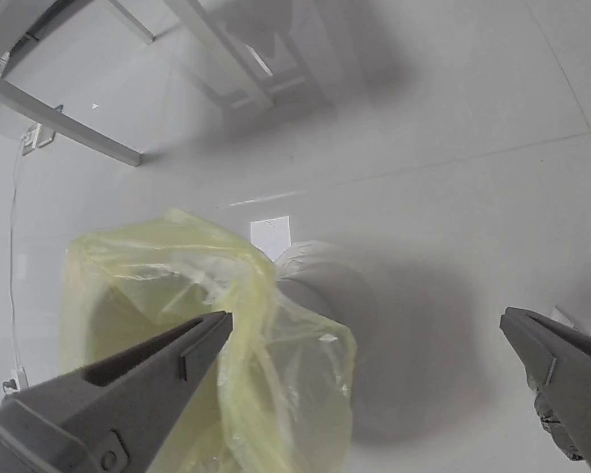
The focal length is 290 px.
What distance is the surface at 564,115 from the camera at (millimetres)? Approximately 303 mm
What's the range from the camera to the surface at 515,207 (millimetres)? Approximately 334 mm
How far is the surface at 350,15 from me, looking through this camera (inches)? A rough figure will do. Approximately 18 in
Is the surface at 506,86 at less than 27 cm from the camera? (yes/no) No
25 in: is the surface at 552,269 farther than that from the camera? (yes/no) No
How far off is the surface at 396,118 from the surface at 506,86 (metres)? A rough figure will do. Approximately 0.19 m
